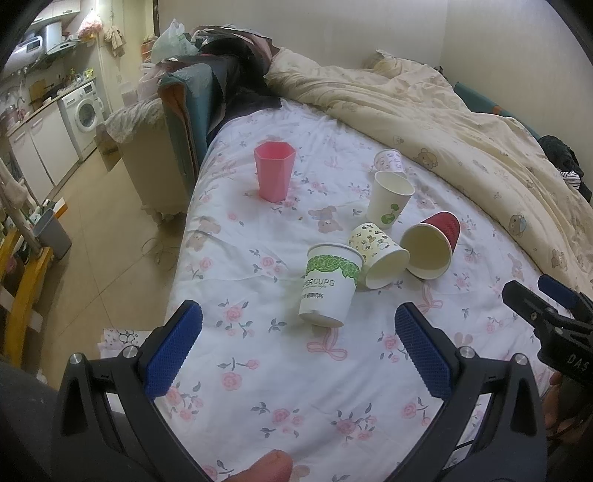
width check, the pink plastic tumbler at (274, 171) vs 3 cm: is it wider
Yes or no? yes
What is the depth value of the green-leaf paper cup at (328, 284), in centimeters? 23.5 cm
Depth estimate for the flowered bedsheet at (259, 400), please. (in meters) 0.188 m
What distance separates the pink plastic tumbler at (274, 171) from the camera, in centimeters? 35.2 cm
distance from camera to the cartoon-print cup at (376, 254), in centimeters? 26.5 cm
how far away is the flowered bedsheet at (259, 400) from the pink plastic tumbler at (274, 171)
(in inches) 12.5 in
